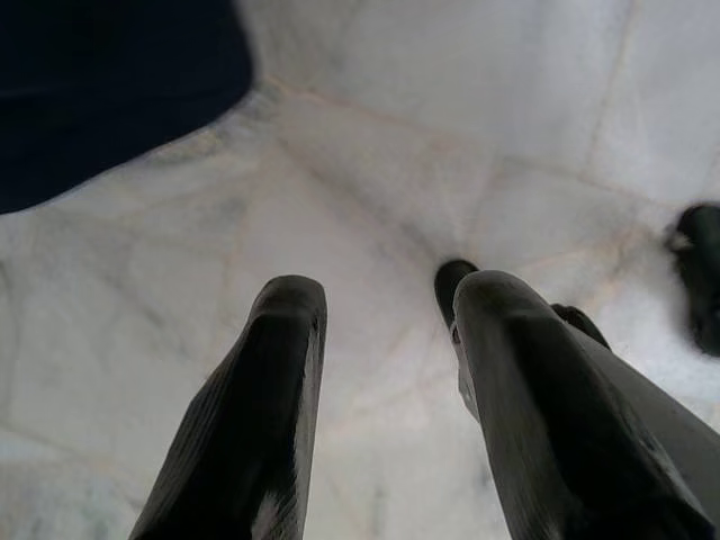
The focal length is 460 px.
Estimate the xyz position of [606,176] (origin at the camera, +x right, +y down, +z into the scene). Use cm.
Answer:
(30.9, -11.7, 57.6)

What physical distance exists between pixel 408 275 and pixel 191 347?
0.343 m

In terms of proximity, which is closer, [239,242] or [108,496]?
[239,242]

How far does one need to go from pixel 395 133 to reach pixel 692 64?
0.369m

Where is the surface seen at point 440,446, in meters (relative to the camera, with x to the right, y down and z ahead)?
(0.106, 0.249, 0.634)

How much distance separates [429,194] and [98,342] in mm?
555

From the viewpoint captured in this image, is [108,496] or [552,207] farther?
[108,496]

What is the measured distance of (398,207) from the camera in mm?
607

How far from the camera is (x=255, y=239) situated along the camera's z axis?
2.095 feet

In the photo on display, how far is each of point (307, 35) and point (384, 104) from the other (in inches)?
5.23

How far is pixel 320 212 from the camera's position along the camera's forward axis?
2.038ft

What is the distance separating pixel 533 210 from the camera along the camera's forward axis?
1.930 ft

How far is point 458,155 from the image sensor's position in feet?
1.935

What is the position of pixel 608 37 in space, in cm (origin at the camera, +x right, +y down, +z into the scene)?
(30.0, -28.4, 55.6)

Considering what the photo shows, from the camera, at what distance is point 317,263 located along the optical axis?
2.076 ft

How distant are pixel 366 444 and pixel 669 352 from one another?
0.430m

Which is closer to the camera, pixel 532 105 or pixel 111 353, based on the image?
pixel 532 105

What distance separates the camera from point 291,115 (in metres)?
0.605

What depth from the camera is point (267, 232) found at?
0.635 m

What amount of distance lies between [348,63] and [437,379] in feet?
1.440

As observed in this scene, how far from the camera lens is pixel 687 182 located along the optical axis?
0.570m
